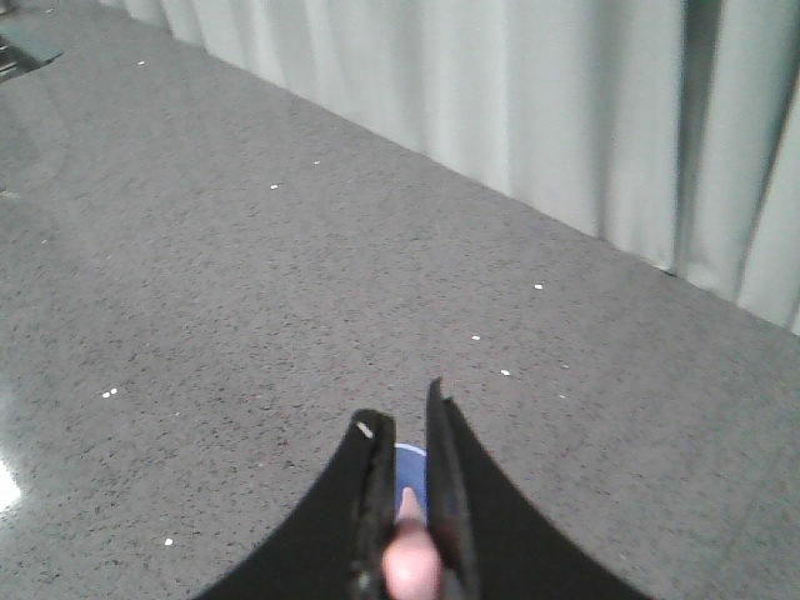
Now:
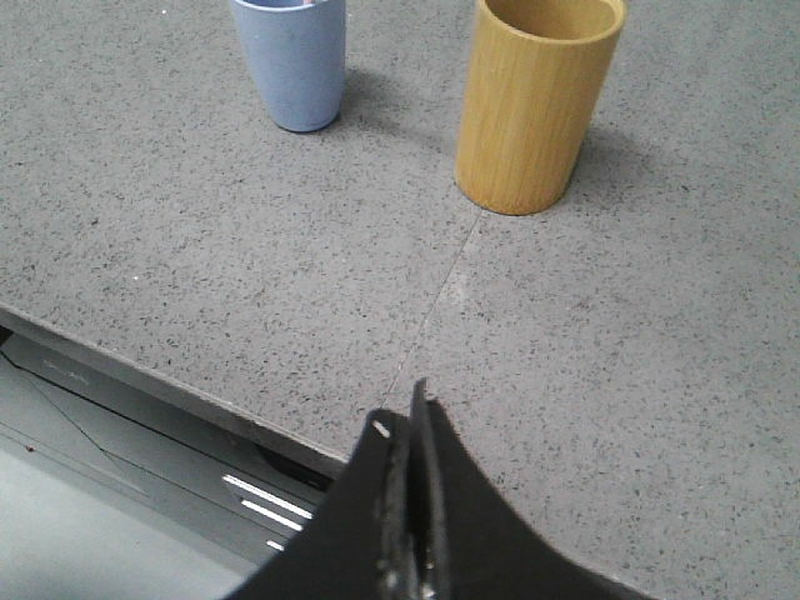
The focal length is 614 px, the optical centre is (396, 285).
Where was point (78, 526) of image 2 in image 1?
out of view
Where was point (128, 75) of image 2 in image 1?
[241, 458]
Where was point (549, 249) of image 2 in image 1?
out of view
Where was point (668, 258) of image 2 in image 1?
out of view
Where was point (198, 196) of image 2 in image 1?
out of view
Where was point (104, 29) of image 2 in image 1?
[240, 383]
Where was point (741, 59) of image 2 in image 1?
out of view
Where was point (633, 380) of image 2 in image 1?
out of view
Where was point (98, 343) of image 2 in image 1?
out of view
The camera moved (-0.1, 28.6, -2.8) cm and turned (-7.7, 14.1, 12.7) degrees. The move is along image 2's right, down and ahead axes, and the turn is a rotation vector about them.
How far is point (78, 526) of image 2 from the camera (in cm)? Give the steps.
In image 1: out of view, so can't triangulate
Depth by eye ≈ 102.6 cm
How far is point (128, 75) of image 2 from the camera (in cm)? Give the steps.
In image 1: (241, 458)
Lens distortion: small
With the camera's turn undone = (241, 458) rotated by (7.7, -14.1, -12.7) degrees = (113, 432)
Shift in y = 432 - 75 = 357 px
Pixels from centre = 432 - 285 = 147 px
Depth = (focal length × move down - pixels from centre × move ahead) / shift = (614 × 28.6 - 147 × (-2.8)) / 357 = (17560.4 - (-411.6)) / 357 = 17972 / 357 = 50.3 cm
